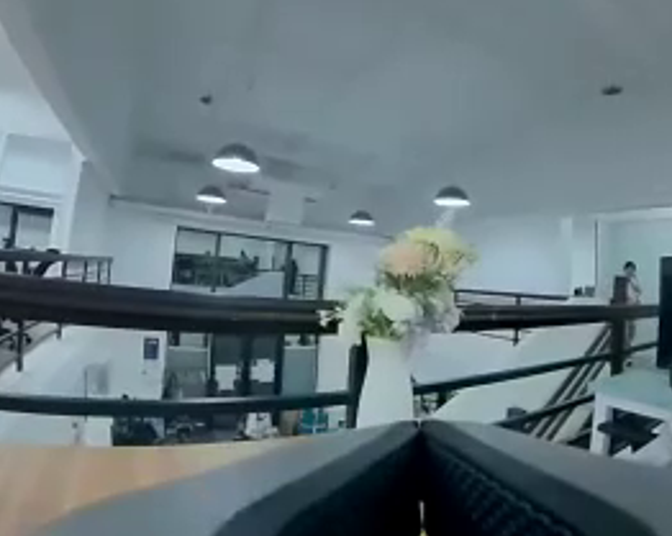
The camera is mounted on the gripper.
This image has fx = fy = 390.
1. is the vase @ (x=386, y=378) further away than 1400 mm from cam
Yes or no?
no
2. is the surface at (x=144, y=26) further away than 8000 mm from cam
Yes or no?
no
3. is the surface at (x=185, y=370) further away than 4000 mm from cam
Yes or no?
yes
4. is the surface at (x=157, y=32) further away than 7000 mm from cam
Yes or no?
no
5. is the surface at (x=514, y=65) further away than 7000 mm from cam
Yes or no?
no
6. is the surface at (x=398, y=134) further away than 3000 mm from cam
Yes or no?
yes
